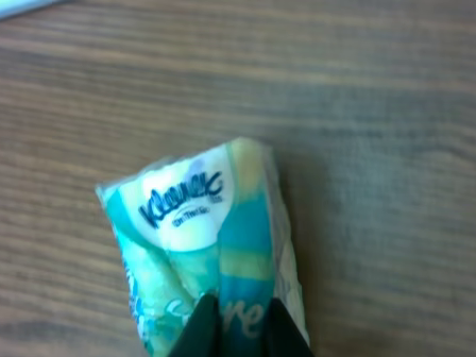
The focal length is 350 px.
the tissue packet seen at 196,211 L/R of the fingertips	Left.
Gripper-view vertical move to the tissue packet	Up.
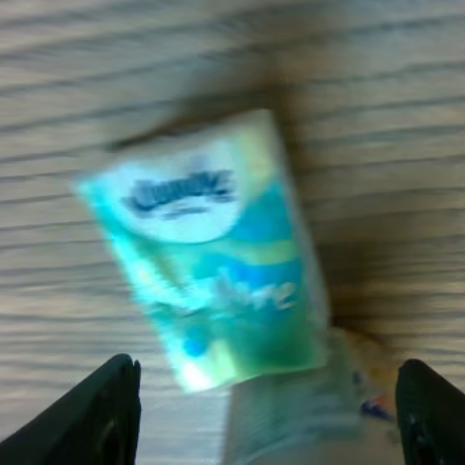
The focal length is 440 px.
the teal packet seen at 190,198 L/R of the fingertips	Left.
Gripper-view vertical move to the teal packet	Up.
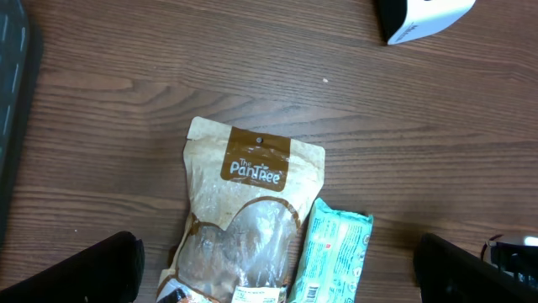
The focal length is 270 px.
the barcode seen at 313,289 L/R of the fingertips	Right.
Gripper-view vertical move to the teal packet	Down.
